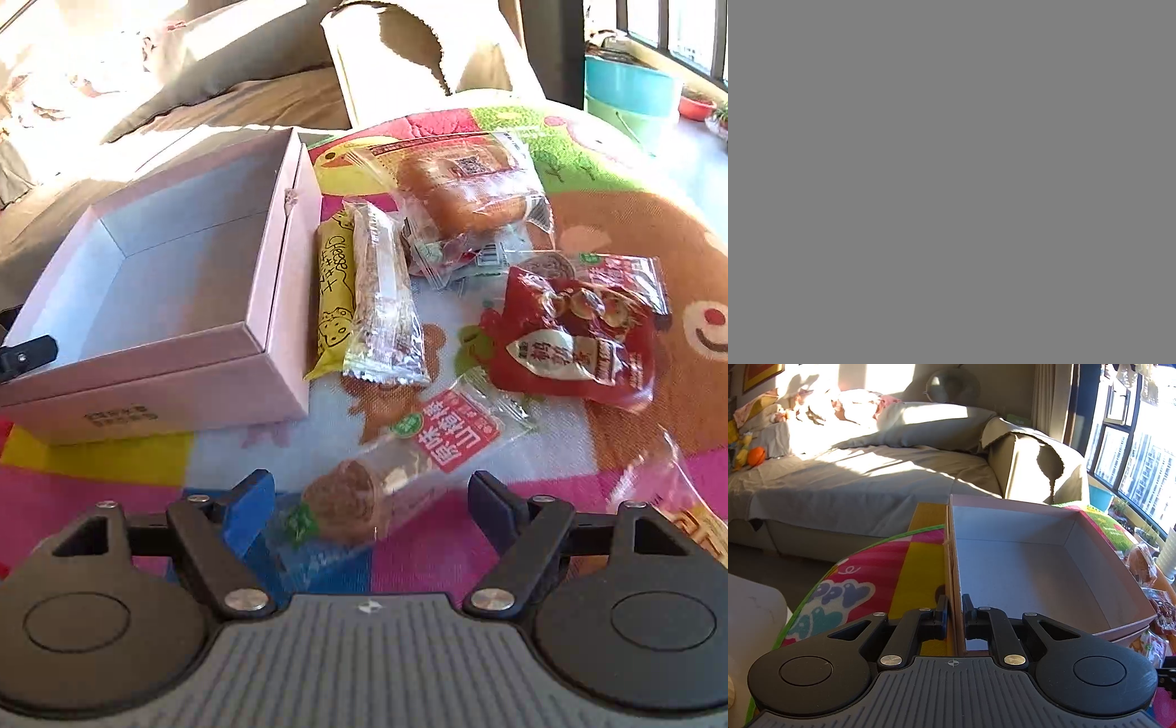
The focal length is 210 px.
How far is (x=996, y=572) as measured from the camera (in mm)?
234

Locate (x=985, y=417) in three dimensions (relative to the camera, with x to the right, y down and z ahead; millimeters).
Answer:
(183, -731, 990)

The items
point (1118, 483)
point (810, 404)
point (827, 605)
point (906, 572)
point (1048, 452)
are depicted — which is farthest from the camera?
point (1118, 483)

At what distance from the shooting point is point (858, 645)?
6.3cm

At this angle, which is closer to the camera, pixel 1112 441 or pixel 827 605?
pixel 827 605

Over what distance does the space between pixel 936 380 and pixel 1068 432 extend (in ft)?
2.70

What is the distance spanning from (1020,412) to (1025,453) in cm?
76.8

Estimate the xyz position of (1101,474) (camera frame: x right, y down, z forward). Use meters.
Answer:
(2.383, -1.204, 2.592)

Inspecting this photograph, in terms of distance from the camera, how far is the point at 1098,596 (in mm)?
208

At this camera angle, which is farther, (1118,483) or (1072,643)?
(1118,483)

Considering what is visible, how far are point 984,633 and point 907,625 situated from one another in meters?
0.04

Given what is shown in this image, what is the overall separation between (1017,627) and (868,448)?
1.17 meters

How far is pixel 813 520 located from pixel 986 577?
0.76 meters

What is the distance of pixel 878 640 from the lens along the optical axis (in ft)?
0.24

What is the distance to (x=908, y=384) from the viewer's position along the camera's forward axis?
41.03 inches

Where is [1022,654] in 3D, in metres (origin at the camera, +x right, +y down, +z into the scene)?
(0.023, 0.035, 0.061)

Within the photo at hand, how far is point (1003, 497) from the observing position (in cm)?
67.0

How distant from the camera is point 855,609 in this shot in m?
0.18

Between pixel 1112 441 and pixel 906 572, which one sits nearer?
pixel 906 572

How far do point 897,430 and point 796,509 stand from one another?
0.71 m

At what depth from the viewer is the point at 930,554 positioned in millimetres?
260

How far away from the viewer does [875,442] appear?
3.474 ft

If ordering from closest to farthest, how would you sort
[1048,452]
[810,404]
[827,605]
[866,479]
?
[827,605] < [1048,452] < [866,479] < [810,404]
